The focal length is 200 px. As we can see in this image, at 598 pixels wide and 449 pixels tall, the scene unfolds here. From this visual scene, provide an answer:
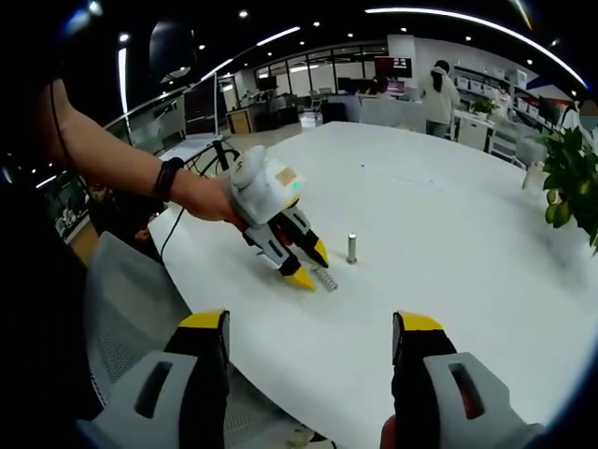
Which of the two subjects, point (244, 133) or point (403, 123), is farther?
point (244, 133)

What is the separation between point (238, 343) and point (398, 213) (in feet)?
1.248

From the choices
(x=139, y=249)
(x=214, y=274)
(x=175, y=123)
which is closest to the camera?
(x=214, y=274)

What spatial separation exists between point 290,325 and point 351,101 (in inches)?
191.33

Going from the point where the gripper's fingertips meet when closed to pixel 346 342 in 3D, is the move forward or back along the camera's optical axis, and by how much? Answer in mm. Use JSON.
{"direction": "forward", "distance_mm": 91}

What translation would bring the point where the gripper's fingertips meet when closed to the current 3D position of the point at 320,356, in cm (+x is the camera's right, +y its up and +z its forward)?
(1.3, -9.6, 8.2)

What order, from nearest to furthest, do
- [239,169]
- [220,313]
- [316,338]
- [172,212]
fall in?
1. [220,313]
2. [239,169]
3. [316,338]
4. [172,212]

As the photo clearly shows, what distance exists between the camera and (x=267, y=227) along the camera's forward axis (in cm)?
24.5

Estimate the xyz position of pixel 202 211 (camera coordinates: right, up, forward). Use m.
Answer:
(-0.138, 0.022, 0.235)

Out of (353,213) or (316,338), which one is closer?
(316,338)

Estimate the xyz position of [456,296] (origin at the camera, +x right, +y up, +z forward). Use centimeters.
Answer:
(22.7, -10.4, 22.5)

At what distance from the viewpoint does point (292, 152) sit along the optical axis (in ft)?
2.484

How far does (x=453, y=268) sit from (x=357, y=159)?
1.560 ft

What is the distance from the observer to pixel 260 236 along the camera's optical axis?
0.238m

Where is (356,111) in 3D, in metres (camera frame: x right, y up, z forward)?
(1.125, 2.658, 3.852)

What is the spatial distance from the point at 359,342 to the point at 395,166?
523mm

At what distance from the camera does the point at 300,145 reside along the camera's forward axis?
814 millimetres

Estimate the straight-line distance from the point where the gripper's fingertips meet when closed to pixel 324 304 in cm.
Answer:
14.8

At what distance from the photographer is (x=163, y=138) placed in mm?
4343

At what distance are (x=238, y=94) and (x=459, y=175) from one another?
6.516 meters

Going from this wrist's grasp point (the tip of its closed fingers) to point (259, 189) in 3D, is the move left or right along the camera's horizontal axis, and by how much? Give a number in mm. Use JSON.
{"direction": "left", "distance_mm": 50}

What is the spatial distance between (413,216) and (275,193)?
312 millimetres

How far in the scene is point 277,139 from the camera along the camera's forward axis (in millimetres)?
3769

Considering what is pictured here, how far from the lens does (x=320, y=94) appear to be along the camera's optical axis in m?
4.674

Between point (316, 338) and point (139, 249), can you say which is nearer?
point (316, 338)

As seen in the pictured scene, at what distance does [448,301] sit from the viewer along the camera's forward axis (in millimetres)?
224

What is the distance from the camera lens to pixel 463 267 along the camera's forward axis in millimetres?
258
